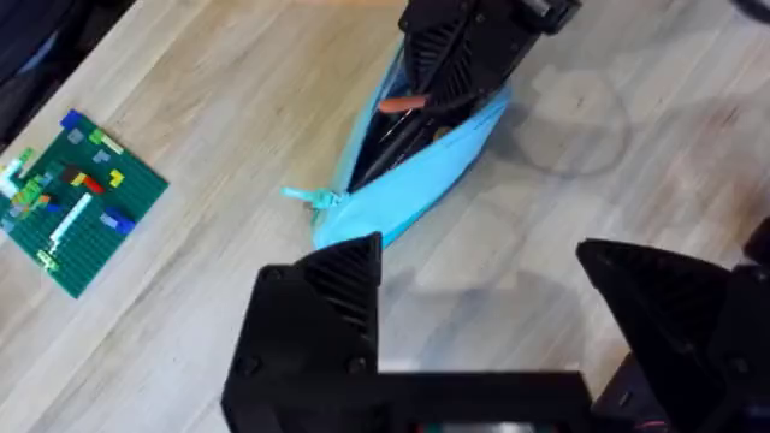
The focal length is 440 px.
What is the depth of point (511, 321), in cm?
41.9
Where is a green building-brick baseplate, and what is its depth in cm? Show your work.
Location: (73, 260)
Opposite edges: (28, 255), (118, 146)
Apparent span = sqrt((118 - 28)^2 + (255 - 146)^2) = 141 px
Real span: about 16.0 cm
Distance = focal length * real span / apparent span = 440 * 16.0 / 141 = 49.9 cm
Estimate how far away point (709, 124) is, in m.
0.435
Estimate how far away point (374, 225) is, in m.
0.410
